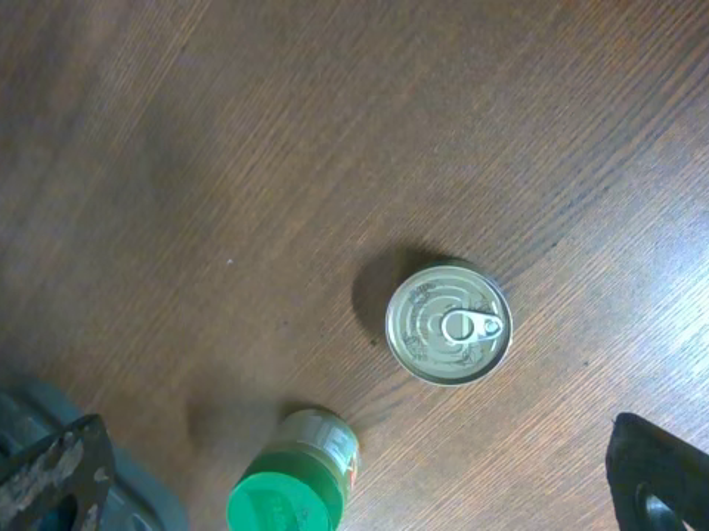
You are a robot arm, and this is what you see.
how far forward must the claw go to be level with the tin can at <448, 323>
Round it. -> About 0.18 meters.
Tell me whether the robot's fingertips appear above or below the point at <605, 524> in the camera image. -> Above.
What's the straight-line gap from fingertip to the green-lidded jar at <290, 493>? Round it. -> About 0.21 meters.
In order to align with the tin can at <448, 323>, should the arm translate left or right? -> Right.
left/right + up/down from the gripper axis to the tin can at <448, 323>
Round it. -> Right 0.05 meters / down 0.08 meters.
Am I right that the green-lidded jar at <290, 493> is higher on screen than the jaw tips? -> No.
